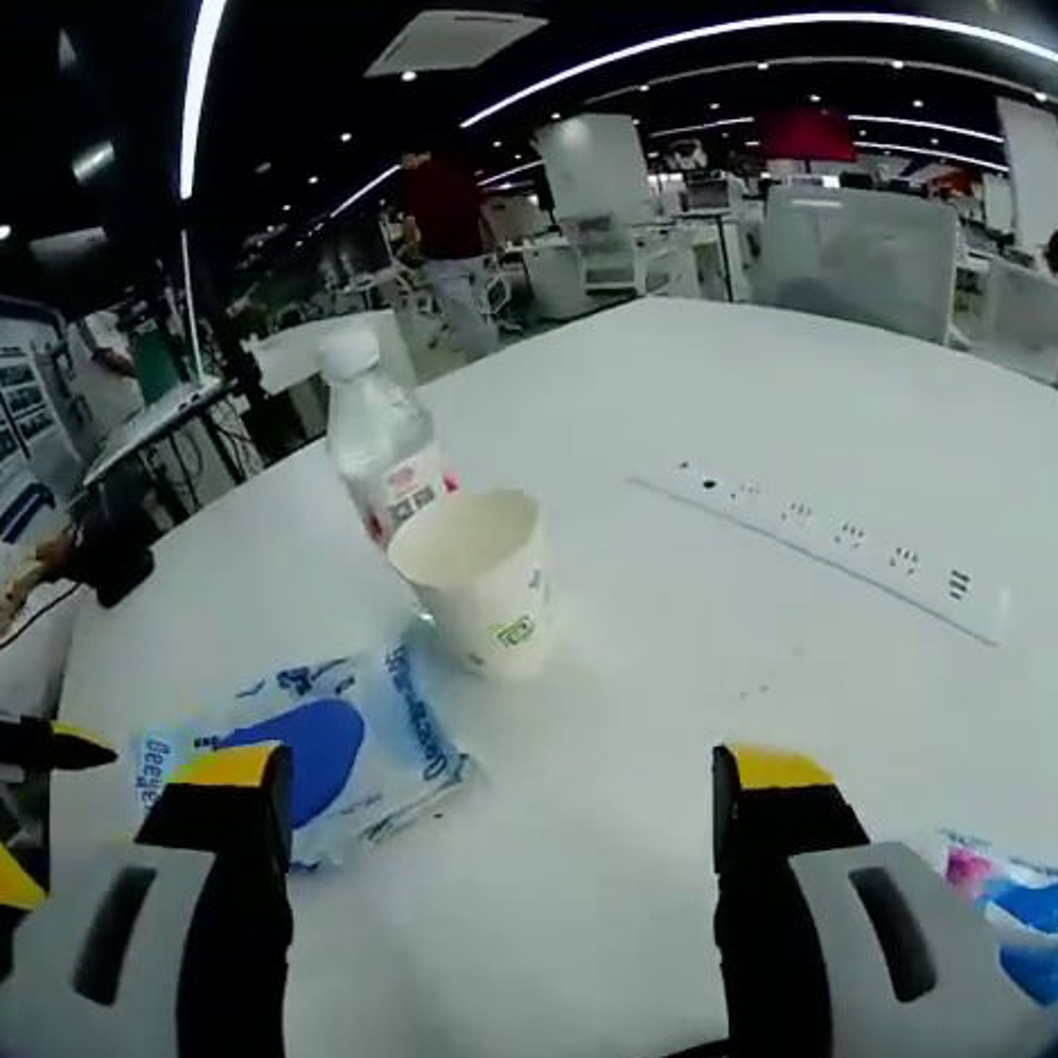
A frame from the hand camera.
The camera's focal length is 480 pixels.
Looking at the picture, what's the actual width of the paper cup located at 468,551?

About 6.1 centimetres.

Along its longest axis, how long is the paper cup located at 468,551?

About 9.4 centimetres.

